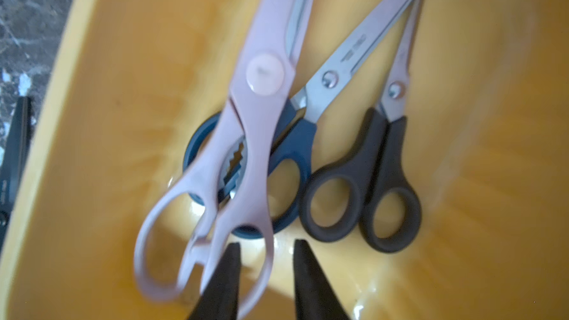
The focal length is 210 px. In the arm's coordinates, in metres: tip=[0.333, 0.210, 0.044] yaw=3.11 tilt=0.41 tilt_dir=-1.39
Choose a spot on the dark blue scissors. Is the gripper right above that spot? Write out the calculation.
Dark blue scissors: at (292, 146)
Where the gripper would land: (264, 254)
Error right in the image ~ 0.012 m
Error up in the image ~ 0.044 m
Image right, in the arm's axes = (cos(yaw), sin(yaw)) = (cos(3.11), sin(3.11)) = (-1.000, 0.032)
Image up, in the arm's axes = (-sin(yaw), cos(yaw)) = (-0.032, -1.000)
Move = error right * image right + error up * image up = 0.012 * (-1.000, 0.032) + 0.044 * (-0.032, -1.000) = (-0.013, -0.044) m
Goal = tip + move = (0.333, 0.210) + (-0.013, -0.044) = (0.320, 0.166) m
Length of the move = sqrt((-0.013)**2 + (-0.044)**2) = 0.046 m
Lined up (within 0.02 m)? 0.046 >= 0.02, so no
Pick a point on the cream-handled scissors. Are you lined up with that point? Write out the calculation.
Cream-handled scissors: at (264, 74)
Where the gripper would land: (264, 254)
Error right in the image ~ -0.001 m
Error up in the image ~ 0.075 m
Image right, in the arm's axes = (cos(yaw), sin(yaw)) = (cos(3.11), sin(3.11)) = (-1.000, 0.032)
Image up, in the arm's axes = (-sin(yaw), cos(yaw)) = (-0.032, -1.000)
Move = error right * image right + error up * image up = -0.001 * (-1.000, 0.032) + 0.075 * (-0.032, -1.000) = (-0.001, -0.075) m
Goal = tip + move = (0.333, 0.210) + (-0.001, -0.075) = (0.332, 0.135) m
Length of the move = sqrt((-0.001)**2 + (-0.075)**2) = 0.075 m
Lined up (within 0.02 m)? 0.075 >= 0.02, so no
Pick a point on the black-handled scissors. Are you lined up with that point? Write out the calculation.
Black-handled scissors: at (8, 183)
Where the gripper would land: (264, 254)
Error right in the image ~ -0.173 m
Error up in the image ~ 0.016 m
Image right, in the arm's axes = (cos(yaw), sin(yaw)) = (cos(3.11), sin(3.11)) = (-1.000, 0.032)
Image up, in the arm's axes = (-sin(yaw), cos(yaw)) = (-0.032, -1.000)
Move = error right * image right + error up * image up = -0.173 * (-1.000, 0.032) + 0.016 * (-0.032, -1.000) = (0.172, -0.022) m
Goal = tip + move = (0.333, 0.210) + (0.172, -0.022) = (0.505, 0.188) m
Length of the move = sqrt(0.172**2 + (-0.022)**2) = 0.173 m
Lined up (within 0.02 m)? 0.173 >= 0.02, so no
